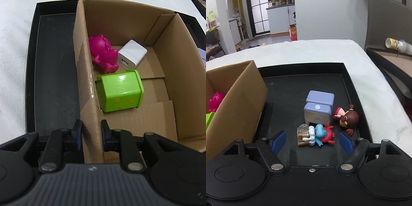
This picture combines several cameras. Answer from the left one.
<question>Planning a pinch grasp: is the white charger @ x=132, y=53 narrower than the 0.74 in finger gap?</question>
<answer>no</answer>
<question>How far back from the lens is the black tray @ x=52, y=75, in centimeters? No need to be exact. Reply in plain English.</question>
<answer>From where the picture was taken, the black tray @ x=52, y=75 is about 23 cm away.</answer>
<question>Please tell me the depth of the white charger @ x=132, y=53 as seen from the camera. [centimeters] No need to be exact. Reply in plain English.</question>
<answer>The estimated depth of the white charger @ x=132, y=53 from the camera is 23 cm.</answer>
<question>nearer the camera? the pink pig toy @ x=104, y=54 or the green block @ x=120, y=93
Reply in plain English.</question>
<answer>In the comparison between the pink pig toy @ x=104, y=54 and the green block @ x=120, y=93, the closer to the camera is the green block.</answer>
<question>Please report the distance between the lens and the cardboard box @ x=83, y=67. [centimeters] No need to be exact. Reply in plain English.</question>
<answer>Seen from the camera, the cardboard box @ x=83, y=67 lies at a depth of 14 cm.</answer>
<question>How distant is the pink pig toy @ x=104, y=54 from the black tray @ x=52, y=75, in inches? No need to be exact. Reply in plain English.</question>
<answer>Taking depth into account, the black tray @ x=52, y=75 and the pink pig toy @ x=104, y=54 are 3 in apart.</answer>
